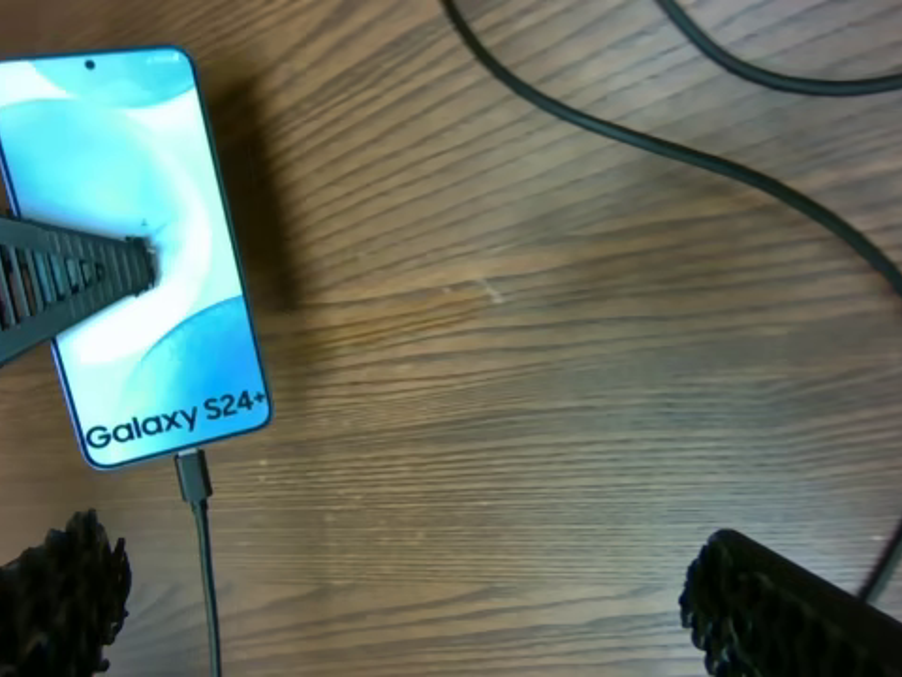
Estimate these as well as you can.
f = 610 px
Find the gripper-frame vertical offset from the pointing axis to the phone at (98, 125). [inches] Shift 1.9 inches up.
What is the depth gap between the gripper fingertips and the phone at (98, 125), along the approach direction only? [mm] Still 166 millimetres.
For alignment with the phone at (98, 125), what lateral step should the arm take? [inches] My estimate is 4.8 inches to the left.
